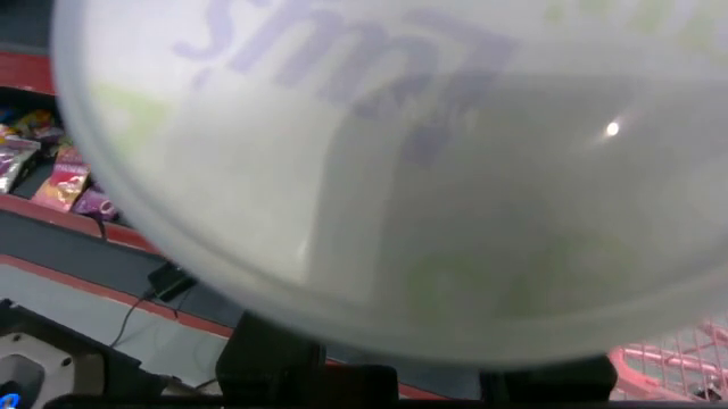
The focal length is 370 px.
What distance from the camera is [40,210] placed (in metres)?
0.865

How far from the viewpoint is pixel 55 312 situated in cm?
118.3

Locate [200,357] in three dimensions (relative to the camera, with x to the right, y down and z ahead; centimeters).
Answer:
(-47.4, 45.3, 109.7)

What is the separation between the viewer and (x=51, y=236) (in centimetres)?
124.2

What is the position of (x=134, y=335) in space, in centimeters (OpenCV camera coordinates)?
(-69.6, 40.5, 113.9)

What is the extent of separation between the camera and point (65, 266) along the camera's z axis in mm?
1189

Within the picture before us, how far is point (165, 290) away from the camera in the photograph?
1094 mm

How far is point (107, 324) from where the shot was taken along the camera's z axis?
3.796 ft

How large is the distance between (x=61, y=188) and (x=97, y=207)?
5.09 inches

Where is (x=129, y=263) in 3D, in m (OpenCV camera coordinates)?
(-0.731, 0.185, 1.169)

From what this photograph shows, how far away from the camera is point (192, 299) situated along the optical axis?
1.112m

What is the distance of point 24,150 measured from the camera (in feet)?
3.079

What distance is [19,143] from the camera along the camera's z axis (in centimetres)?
95.7

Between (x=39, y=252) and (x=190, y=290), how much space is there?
56.0 cm
